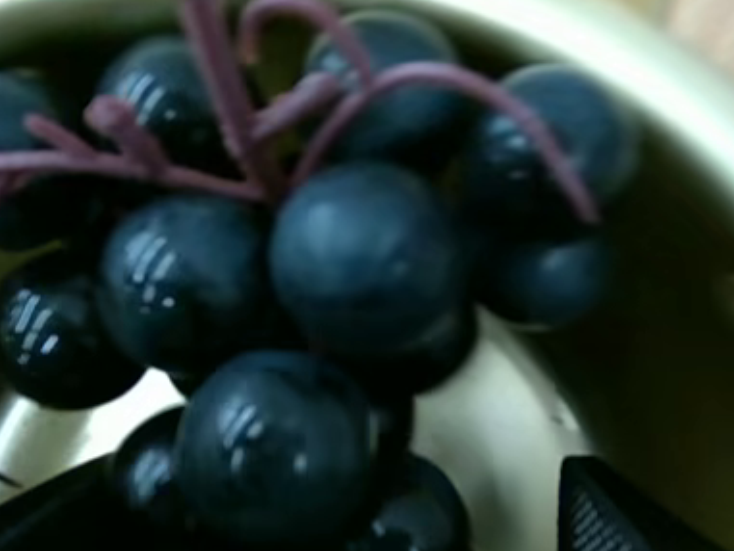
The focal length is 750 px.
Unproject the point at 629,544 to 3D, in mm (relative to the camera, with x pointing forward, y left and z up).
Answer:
(82, -30, -31)

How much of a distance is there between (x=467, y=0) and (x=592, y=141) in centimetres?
2.4

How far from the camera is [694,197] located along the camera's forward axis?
3.40 inches

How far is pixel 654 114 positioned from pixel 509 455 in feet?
0.26

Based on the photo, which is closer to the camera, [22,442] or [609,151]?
[609,151]

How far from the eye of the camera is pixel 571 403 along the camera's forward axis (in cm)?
14.1

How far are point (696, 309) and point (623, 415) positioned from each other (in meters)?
0.04

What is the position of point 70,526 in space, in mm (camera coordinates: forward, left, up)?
(97, 37, -32)

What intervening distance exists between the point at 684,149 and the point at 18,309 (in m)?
0.08

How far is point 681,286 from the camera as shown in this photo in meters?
0.10

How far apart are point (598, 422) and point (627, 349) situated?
0.02 meters

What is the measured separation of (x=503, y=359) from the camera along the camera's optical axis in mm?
145

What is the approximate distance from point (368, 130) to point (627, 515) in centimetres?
5.5

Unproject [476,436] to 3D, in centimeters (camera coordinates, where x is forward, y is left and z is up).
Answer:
(14.2, -2.1, -3.1)

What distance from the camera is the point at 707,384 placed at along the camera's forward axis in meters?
0.10

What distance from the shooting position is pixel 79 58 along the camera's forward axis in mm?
95

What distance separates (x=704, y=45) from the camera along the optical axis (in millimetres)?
166

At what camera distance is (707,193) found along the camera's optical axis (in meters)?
0.08

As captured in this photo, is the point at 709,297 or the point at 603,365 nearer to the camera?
the point at 709,297

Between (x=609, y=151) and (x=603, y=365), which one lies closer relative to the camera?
(x=609, y=151)

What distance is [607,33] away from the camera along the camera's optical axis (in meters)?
0.08
